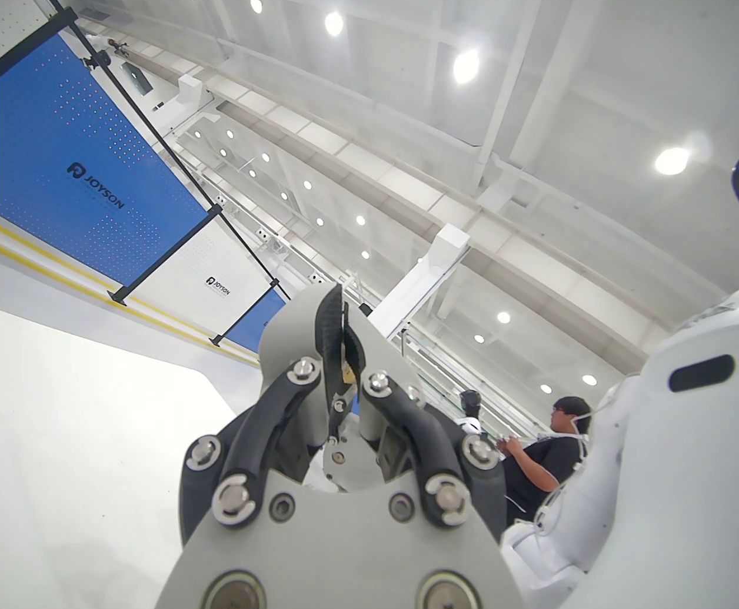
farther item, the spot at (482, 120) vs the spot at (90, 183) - the spot at (482, 120)
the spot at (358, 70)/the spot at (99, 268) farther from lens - the spot at (358, 70)
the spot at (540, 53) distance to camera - 10 feet
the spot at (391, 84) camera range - 15 feet
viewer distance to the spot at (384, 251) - 22 feet
